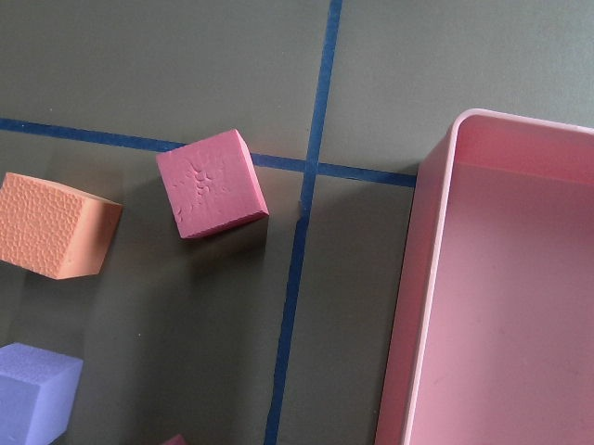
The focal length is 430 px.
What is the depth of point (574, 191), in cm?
35.1
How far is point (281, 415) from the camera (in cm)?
34.9
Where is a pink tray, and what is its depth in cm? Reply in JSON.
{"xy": [492, 357], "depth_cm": 34.7}
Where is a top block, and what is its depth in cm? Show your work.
Pixel: (209, 173)
Edges: (197, 142), (225, 228)
Size in the image = √((225 - 197)² + (228 - 142)²) = 90 px
Actual size ≈ 6.4 cm
Distance from the camera = focal length · actual size / size in the image = 430 · 6.4 / 90 = 30.6 cm
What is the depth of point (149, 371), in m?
0.352
